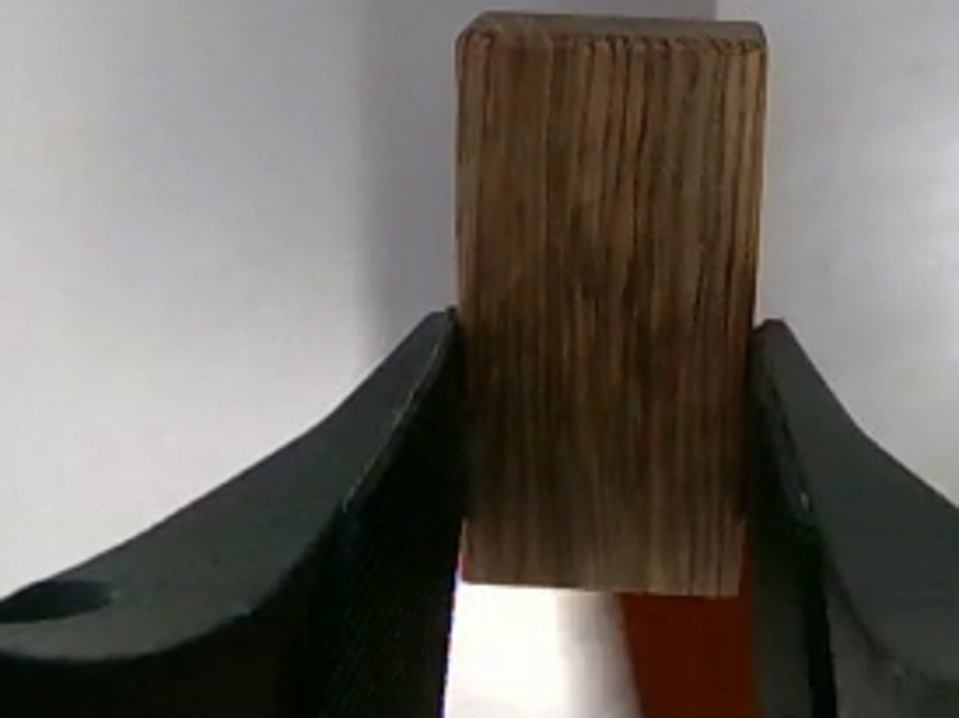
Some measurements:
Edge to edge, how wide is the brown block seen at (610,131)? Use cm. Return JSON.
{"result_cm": 2.8}
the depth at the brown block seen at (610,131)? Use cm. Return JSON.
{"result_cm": 13.1}
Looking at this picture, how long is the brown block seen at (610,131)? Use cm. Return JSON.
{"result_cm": 5.7}
